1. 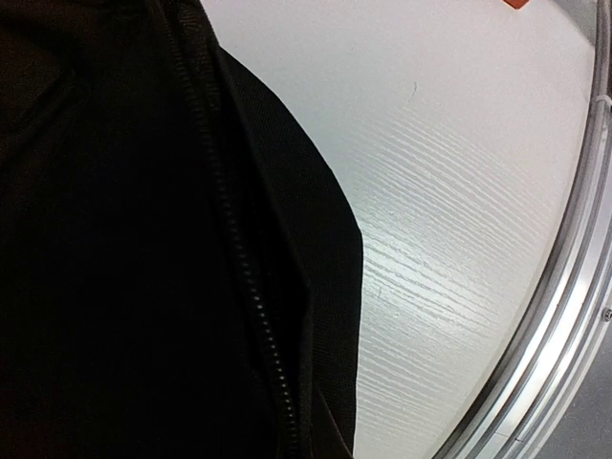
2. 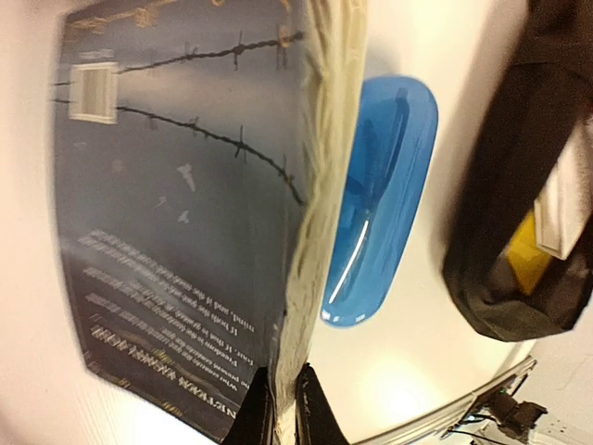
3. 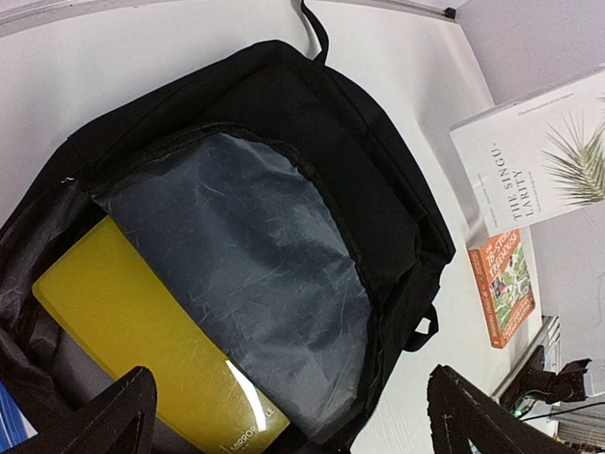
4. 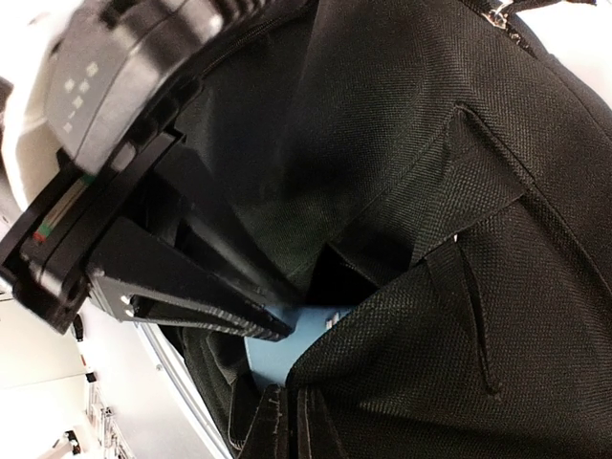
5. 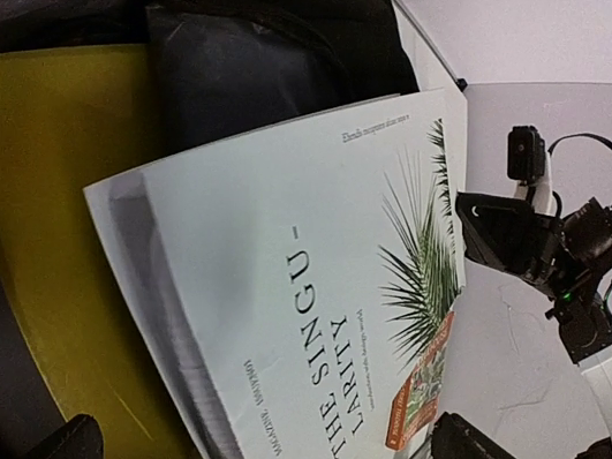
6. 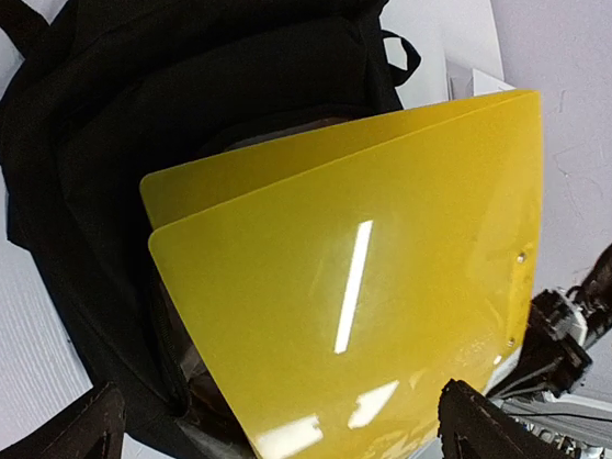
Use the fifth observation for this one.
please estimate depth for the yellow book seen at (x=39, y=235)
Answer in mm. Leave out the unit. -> 108
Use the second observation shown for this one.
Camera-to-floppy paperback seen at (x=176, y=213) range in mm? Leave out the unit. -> 162
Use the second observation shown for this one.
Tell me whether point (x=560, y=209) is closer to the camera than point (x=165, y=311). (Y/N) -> N.
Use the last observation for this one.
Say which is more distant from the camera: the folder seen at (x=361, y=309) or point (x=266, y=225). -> folder seen at (x=361, y=309)
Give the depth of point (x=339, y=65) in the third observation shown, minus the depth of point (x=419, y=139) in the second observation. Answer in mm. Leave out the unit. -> 221
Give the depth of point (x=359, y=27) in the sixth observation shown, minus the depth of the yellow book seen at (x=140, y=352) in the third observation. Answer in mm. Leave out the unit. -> 38
